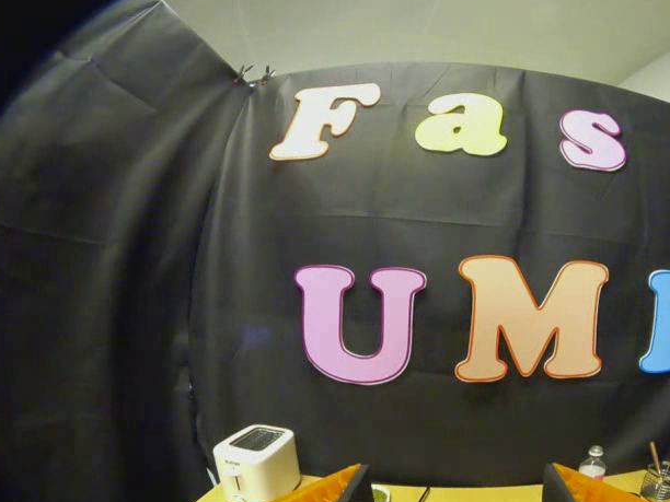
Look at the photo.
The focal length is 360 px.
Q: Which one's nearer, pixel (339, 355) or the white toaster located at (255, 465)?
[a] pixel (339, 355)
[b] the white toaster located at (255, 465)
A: [b] the white toaster located at (255, 465)
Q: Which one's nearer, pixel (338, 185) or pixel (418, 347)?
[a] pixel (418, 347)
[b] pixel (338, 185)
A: [a] pixel (418, 347)
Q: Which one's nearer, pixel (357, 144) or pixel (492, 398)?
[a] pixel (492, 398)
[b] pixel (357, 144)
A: [a] pixel (492, 398)
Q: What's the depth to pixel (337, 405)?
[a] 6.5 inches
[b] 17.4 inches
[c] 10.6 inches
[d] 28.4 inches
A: [d] 28.4 inches
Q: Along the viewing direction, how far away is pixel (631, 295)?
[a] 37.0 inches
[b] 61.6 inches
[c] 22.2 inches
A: [c] 22.2 inches
